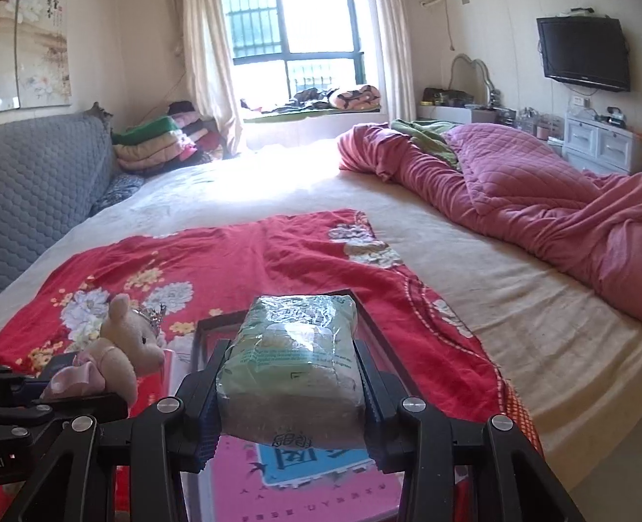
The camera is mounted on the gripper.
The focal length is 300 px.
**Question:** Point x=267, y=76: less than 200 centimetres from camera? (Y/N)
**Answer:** N

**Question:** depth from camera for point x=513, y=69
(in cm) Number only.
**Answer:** 184.7

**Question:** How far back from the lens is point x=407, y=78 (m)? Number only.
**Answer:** 2.590

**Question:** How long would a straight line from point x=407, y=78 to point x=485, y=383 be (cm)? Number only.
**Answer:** 312.7

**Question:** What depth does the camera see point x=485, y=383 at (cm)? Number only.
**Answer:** 28.3

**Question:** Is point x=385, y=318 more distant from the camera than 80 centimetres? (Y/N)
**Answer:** N

